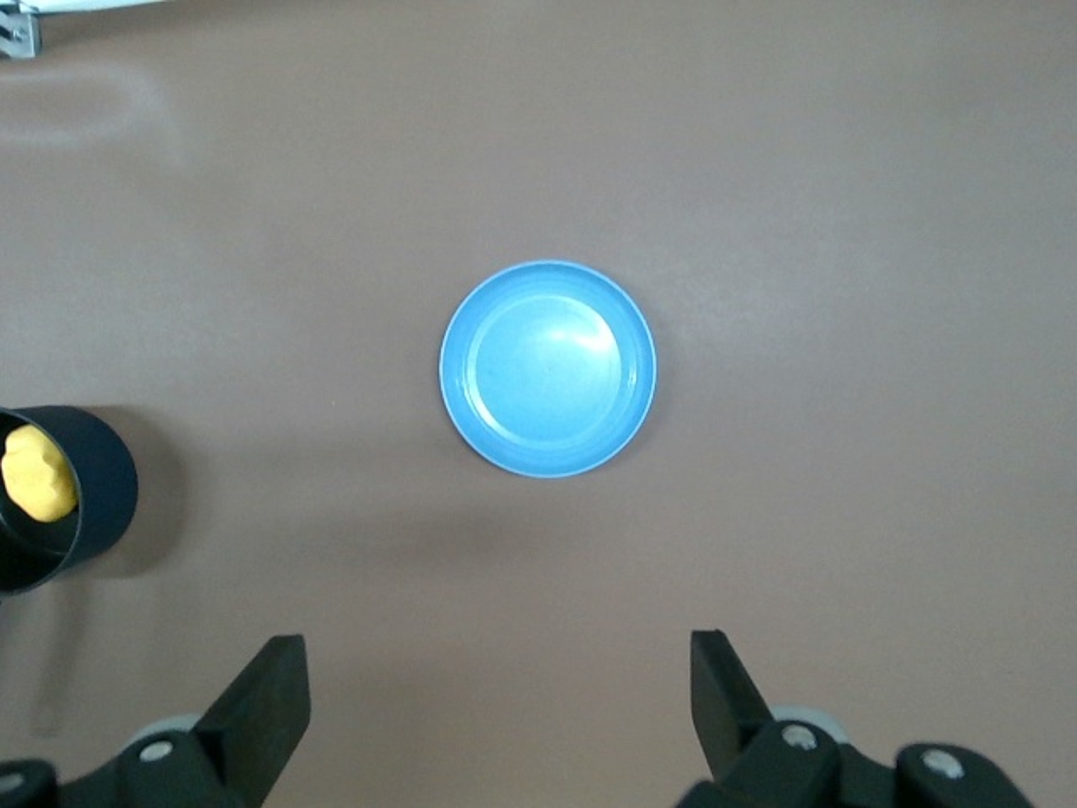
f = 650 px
(1) For a two-finger grasp, how wide is the blue plate? Give it in mm. Digits only.
Solution: 197
